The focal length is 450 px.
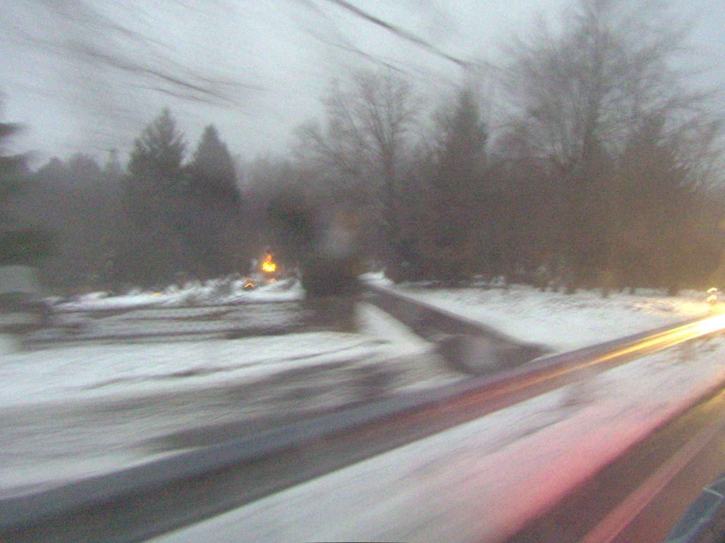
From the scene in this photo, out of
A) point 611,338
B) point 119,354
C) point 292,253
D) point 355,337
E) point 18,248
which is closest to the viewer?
point 119,354

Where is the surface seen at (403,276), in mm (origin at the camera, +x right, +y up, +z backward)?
(3489, -375, -37954)

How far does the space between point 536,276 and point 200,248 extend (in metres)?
56.6

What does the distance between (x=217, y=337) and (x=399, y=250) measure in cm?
2413

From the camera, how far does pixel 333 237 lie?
1264 centimetres

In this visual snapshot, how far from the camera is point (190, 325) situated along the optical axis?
13.8 meters

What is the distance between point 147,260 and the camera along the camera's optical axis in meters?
49.2

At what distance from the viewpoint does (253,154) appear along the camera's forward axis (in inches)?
198

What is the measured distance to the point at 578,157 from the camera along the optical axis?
22183 millimetres

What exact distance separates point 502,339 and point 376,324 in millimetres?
3795

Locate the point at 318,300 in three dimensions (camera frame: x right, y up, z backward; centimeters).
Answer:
(-117, -75, -1208)

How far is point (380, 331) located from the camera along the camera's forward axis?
13.2m

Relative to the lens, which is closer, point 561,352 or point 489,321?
point 561,352

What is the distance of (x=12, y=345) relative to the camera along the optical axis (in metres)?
10.4

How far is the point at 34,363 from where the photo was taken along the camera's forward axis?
10.0 metres

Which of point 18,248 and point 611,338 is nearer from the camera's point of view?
point 611,338

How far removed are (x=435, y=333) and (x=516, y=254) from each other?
2126 cm

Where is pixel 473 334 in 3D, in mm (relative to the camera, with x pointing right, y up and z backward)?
(3187, -1739, -12930)

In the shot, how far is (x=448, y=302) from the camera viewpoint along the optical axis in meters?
22.1

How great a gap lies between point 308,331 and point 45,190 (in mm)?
7673

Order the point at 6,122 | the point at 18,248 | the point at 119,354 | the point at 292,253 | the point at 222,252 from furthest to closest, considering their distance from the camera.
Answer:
the point at 222,252, the point at 292,253, the point at 18,248, the point at 119,354, the point at 6,122

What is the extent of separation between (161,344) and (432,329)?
7520 mm

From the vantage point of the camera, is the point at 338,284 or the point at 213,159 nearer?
the point at 213,159
